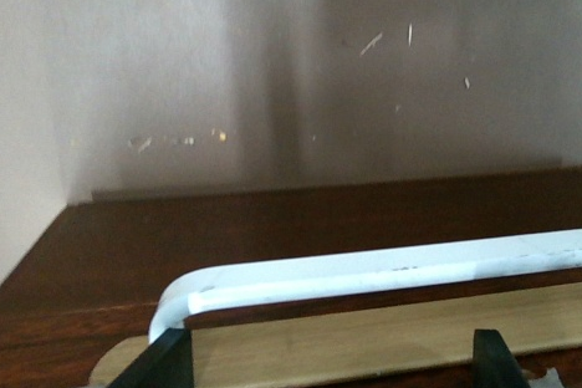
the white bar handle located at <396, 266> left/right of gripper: Right
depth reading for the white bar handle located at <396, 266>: 15.9 centimeters
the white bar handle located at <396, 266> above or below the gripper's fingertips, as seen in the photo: Above
